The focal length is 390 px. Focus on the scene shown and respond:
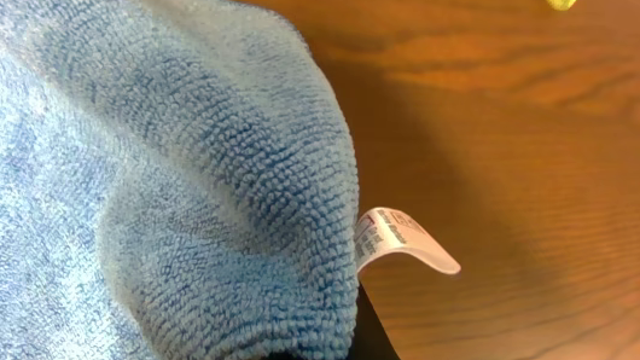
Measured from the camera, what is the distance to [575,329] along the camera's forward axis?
0.796 ft

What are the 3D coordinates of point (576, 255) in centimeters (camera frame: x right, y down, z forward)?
(17.0, 5.0, 25.4)

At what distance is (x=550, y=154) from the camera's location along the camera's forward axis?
10.39 inches

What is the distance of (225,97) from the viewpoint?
10.9 cm

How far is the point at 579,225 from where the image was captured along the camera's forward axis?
260mm

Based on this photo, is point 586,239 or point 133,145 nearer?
point 133,145

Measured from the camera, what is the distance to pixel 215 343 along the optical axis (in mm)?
72

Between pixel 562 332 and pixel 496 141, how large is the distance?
125 mm

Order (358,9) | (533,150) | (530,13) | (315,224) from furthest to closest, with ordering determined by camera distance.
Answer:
(530,13), (533,150), (358,9), (315,224)

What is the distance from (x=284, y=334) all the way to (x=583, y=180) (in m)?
0.28

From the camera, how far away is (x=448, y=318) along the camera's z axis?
21.4 centimetres

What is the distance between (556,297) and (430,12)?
0.20 metres

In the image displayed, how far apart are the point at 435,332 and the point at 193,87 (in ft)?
0.58

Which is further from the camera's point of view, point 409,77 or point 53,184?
point 409,77

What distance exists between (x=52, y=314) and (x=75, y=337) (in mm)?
11

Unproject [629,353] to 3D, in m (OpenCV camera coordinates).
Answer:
(0.205, 0.115, 0.254)

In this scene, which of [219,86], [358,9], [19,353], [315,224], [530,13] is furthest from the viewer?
[530,13]

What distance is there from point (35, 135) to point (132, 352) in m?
0.08

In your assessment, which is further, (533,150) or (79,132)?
(533,150)

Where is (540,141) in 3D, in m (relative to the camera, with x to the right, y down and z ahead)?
(0.152, -0.026, 0.263)

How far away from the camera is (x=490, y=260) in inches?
9.08

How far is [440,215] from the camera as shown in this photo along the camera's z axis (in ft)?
0.74

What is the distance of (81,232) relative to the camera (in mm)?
127
